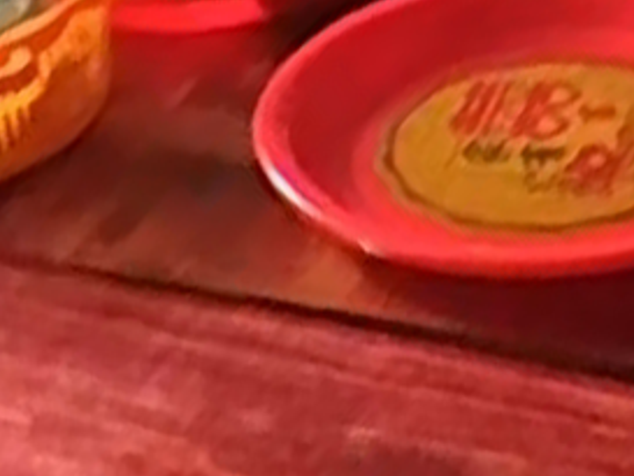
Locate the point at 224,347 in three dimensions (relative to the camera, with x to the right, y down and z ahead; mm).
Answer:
(-37, 44, 741)

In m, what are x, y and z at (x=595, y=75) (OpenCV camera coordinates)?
(0.130, -0.076, 0.862)

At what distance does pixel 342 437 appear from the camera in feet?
2.254

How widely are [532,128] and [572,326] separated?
0.148m

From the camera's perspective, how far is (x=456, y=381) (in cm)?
71.5

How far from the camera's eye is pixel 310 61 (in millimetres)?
826

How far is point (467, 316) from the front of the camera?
2.408ft

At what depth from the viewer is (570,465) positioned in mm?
671

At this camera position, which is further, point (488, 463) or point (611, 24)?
point (611, 24)

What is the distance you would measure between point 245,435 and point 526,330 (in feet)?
0.388

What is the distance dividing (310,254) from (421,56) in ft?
0.486

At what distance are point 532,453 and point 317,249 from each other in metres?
0.161

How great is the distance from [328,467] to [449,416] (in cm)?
5.1

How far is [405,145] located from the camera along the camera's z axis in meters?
0.832

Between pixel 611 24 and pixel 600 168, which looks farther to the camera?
pixel 611 24

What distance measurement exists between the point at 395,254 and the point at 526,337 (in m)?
0.079

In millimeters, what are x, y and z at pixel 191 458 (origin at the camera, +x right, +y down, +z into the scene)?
(-46, 82, 686)

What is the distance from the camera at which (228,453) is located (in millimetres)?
687

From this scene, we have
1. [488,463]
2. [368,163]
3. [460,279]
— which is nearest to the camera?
[488,463]

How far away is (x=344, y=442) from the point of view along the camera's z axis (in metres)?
0.686

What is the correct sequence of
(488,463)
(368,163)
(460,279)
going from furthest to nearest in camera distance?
(368,163)
(460,279)
(488,463)

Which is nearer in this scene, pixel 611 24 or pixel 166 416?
pixel 166 416

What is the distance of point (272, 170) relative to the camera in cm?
81.2
